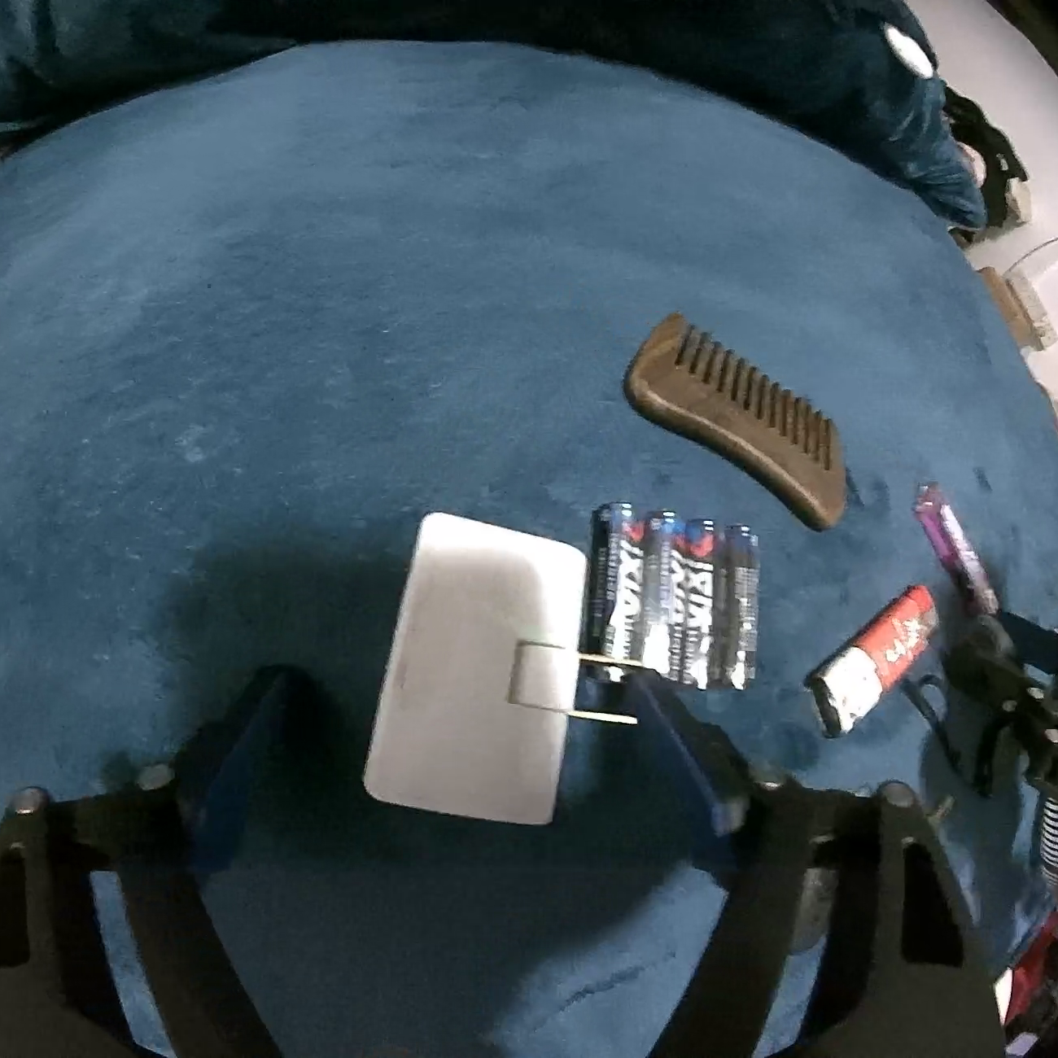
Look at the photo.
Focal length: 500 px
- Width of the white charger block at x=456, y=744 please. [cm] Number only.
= 4.0
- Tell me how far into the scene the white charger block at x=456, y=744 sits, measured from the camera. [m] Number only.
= 0.095
